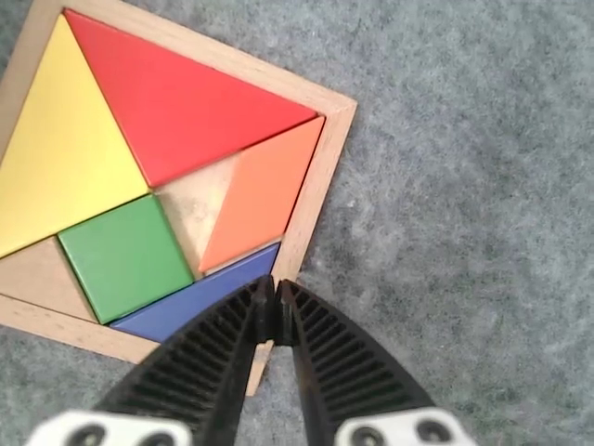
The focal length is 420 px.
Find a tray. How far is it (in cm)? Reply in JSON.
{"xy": [336, 125], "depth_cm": 16.3}
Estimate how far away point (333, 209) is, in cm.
17.1
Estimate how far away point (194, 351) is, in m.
0.097
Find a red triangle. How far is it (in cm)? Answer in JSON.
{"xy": [181, 103], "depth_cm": 15.3}
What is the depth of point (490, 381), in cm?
18.1
